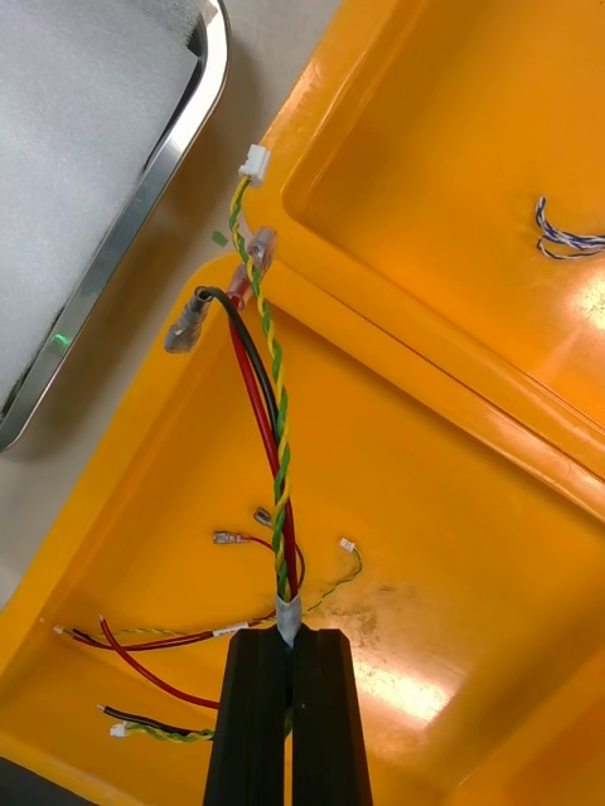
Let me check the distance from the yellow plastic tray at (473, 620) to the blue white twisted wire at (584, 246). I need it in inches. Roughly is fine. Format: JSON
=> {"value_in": 9}
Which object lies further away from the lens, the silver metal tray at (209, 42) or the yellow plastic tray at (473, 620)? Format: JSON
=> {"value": "yellow plastic tray"}
